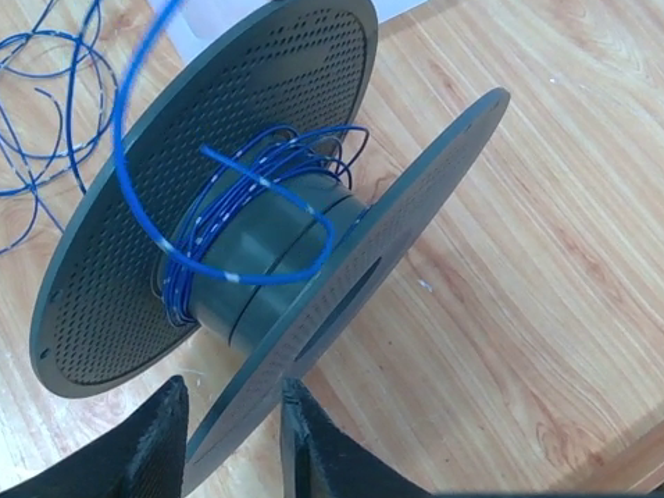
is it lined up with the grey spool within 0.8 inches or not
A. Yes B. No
B
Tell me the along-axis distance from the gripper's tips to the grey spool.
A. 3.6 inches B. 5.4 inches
A
